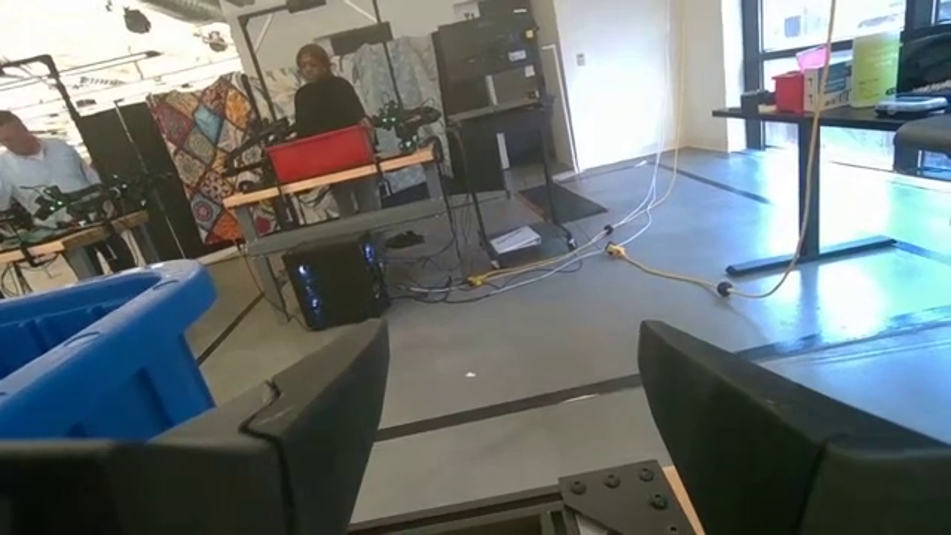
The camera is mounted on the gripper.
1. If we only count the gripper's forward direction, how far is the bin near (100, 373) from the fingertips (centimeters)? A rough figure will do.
around 3 cm
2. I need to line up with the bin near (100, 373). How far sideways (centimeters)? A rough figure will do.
left: 13 cm
